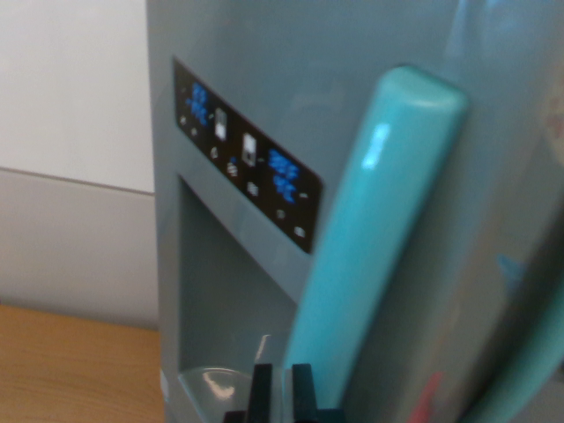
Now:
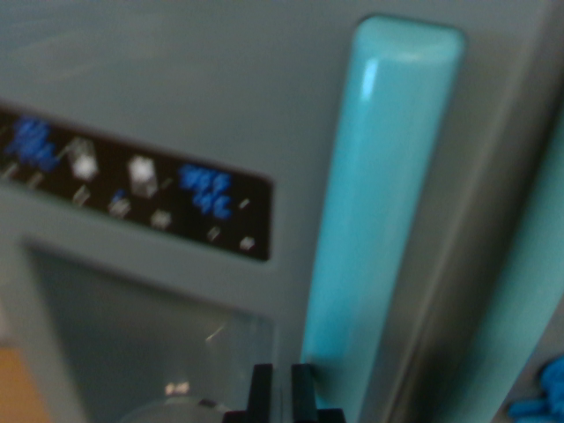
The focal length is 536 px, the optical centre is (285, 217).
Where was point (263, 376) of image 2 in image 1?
on the gripper
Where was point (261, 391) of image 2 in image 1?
on the gripper
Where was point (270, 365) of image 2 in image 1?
on the gripper
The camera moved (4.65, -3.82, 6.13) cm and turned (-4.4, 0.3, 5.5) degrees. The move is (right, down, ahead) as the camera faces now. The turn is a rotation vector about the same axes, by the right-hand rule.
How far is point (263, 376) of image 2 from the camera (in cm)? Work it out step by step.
In image 1: it moves with the camera, so can't triangulate
Estimated depth ≈ 14.1 cm
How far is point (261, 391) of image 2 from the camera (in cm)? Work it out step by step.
In image 1: it moves with the camera, so can't triangulate
Estimated depth ≈ 13.1 cm
